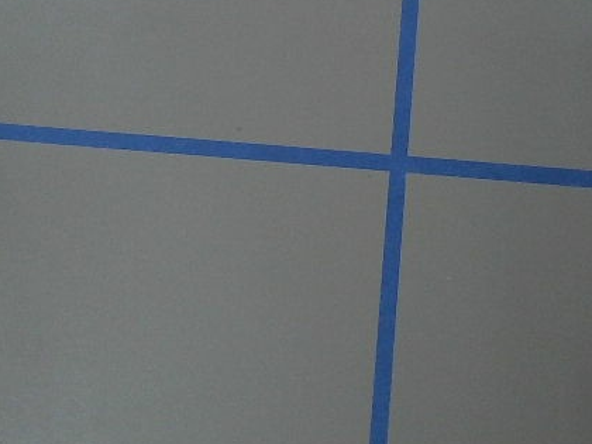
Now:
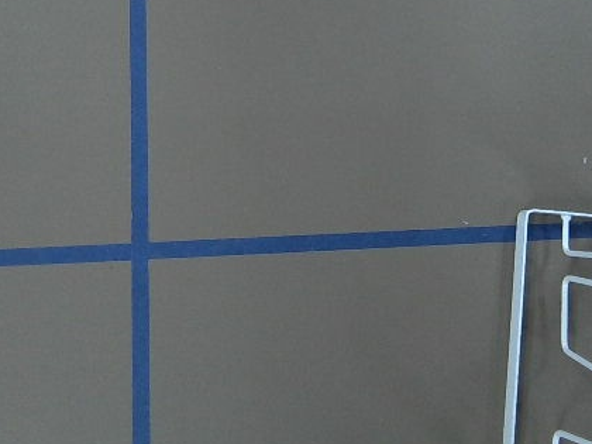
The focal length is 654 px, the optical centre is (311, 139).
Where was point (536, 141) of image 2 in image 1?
out of view
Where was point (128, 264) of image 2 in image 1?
[386, 174]
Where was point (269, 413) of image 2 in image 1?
[514, 341]
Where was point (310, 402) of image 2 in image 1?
[558, 336]
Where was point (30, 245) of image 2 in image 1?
[292, 144]
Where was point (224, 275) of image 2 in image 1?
[482, 198]
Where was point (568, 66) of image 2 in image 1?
out of view
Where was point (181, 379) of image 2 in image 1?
[428, 294]
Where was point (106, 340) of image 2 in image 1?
[358, 245]
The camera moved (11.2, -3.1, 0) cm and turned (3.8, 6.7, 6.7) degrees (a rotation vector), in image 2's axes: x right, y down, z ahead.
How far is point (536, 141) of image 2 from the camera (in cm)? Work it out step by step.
In image 1: out of view, so can't triangulate
Estimated depth ~ 41.3 cm
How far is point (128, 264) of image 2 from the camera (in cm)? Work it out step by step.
In image 1: (386, 174)
Lens distortion: small
Corrected for the turn = (386, 174) rotated by (-3.8, -6.7, -6.7) degrees = (316, 213)
Disparity in x = 316 - 128 = 188 px
Pixels from centre = 316 - 311 = 5 px
Depth = (focal length * move right - pixels from centre * move ahead) / disparity = (654 * 11.2 - 5 * 0) / 188 = (7324.8 - 0) / 188 = 7324.8 / 188 = 39.0 cm
